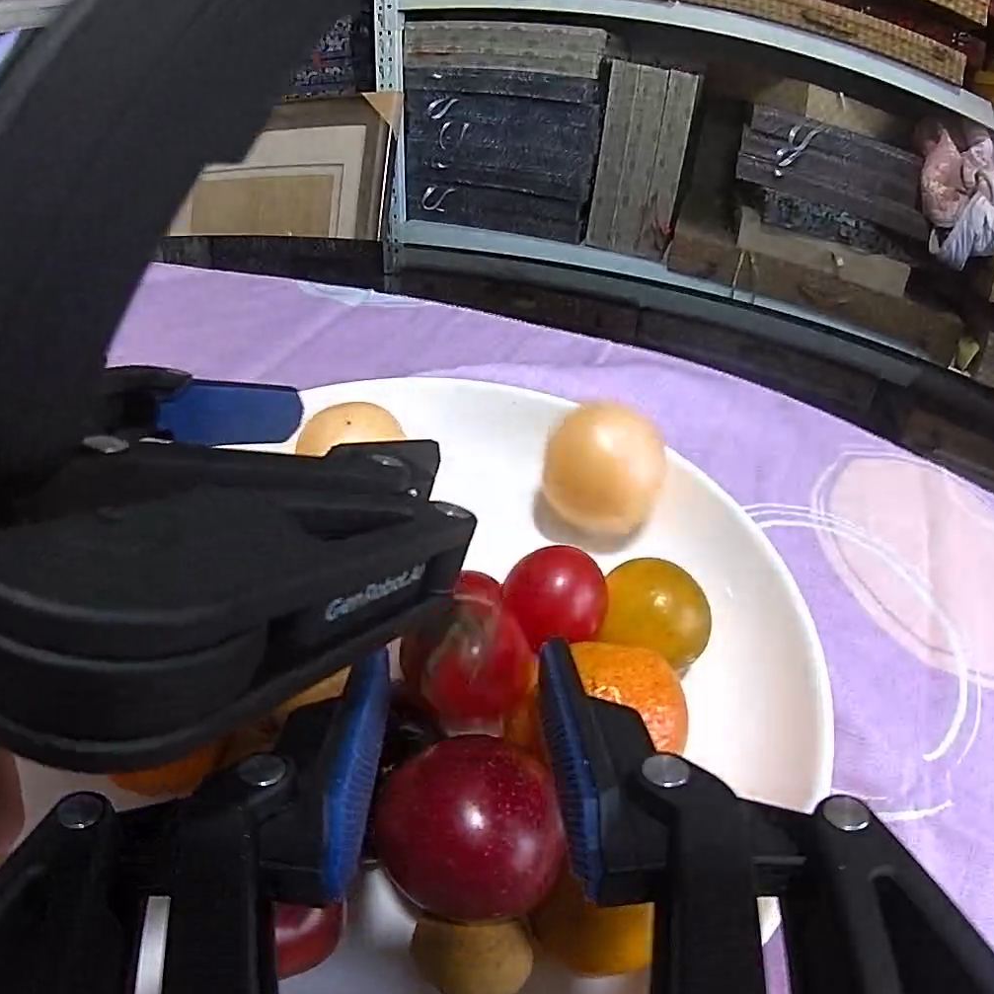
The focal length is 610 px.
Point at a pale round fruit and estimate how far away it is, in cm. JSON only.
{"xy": [605, 470], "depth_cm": 20.2}
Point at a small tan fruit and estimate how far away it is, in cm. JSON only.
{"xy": [472, 958], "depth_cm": 10.5}
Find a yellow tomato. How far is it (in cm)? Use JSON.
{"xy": [656, 613], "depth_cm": 16.4}
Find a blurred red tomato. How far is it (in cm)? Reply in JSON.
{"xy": [472, 657], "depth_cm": 13.9}
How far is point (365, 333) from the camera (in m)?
0.374
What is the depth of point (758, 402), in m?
0.324
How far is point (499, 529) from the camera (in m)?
0.237
